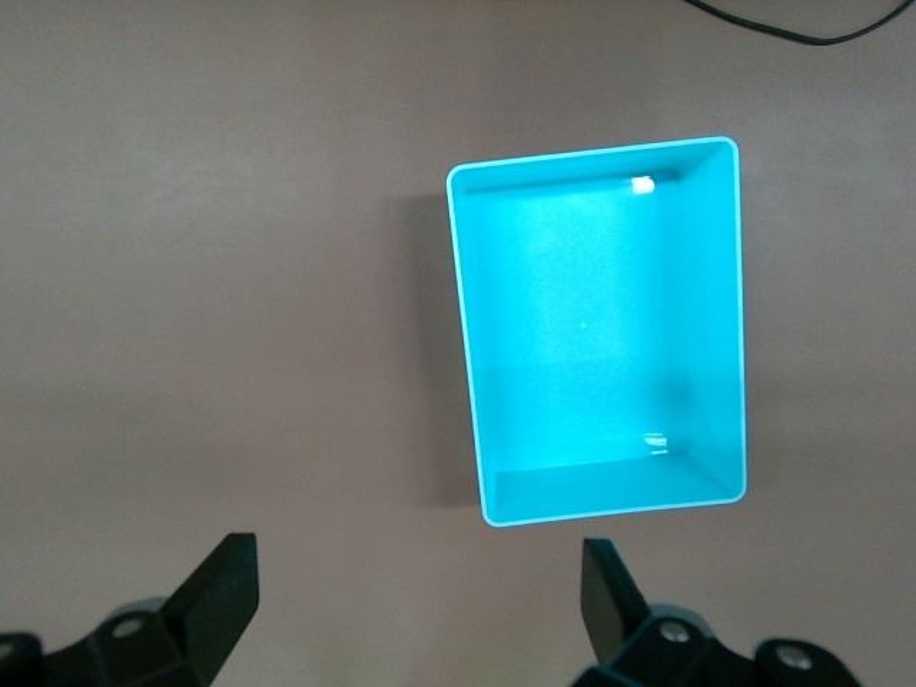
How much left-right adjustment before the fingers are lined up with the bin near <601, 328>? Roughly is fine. 16 cm to the right or so.
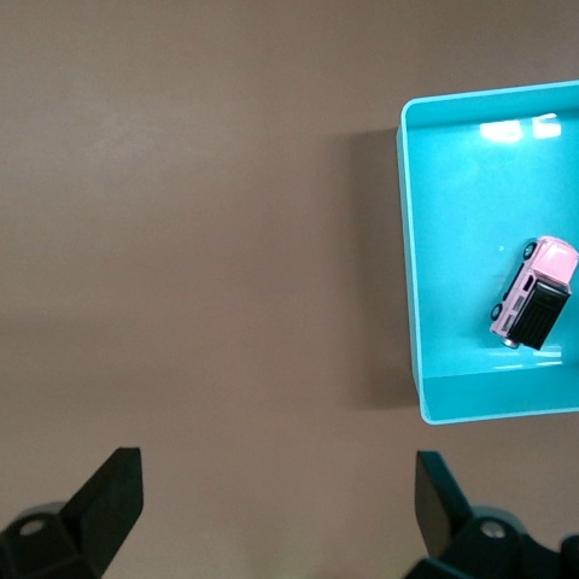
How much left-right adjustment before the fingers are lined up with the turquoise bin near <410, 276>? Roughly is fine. 11 cm to the right or so.
